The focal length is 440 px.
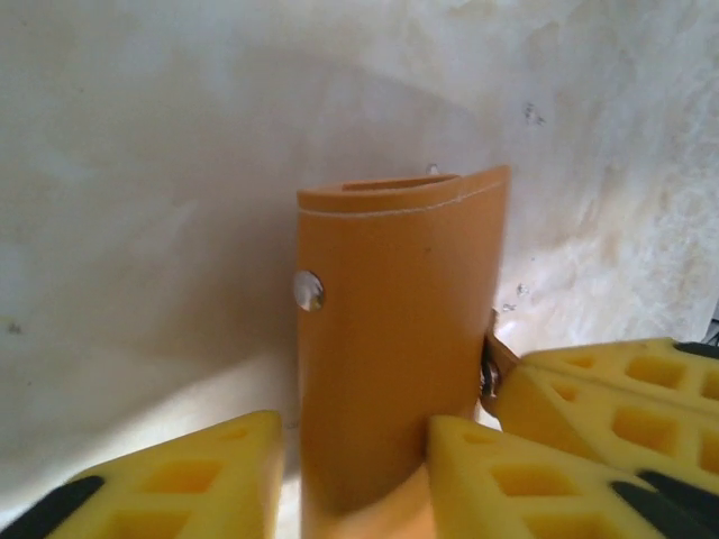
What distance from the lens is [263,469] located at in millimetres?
77

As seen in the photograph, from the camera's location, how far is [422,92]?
0.121 m

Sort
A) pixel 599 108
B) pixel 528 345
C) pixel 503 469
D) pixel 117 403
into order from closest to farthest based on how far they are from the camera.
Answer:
pixel 503 469 → pixel 117 403 → pixel 599 108 → pixel 528 345

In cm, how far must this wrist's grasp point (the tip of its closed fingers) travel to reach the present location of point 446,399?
2.1

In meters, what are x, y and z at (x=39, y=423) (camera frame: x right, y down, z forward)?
(-0.061, 0.029, 0.085)

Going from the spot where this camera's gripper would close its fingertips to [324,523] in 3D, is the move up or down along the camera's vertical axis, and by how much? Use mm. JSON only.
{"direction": "down", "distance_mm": 21}

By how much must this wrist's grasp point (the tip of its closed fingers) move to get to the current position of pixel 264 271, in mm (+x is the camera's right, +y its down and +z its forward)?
(-22, -35, 13)

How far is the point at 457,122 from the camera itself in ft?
0.439

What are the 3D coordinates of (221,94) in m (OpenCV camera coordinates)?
(-0.026, -0.036, 0.088)

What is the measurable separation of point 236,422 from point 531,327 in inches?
6.39

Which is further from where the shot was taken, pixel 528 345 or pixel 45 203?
pixel 528 345

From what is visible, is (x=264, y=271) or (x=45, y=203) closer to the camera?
(x=45, y=203)

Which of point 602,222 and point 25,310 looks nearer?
point 25,310

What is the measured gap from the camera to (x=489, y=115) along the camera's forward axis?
14.2cm

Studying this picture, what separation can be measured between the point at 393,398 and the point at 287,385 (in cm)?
4.5

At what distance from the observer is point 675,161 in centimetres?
26.3

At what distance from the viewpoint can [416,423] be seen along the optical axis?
0.091 metres

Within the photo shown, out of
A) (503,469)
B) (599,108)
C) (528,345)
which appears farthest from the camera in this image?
(528,345)

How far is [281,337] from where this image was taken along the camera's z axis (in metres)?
0.116

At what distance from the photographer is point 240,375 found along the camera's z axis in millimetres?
111

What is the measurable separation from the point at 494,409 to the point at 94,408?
9.2cm

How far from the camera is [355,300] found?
7.7 cm

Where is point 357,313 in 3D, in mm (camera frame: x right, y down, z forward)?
(1, 7, 78)

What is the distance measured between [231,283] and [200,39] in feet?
0.165

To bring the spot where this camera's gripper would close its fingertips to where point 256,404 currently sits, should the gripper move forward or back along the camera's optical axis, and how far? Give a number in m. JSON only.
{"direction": "forward", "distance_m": 0.023}

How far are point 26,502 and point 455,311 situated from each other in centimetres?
9.4

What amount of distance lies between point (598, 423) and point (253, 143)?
0.089 metres
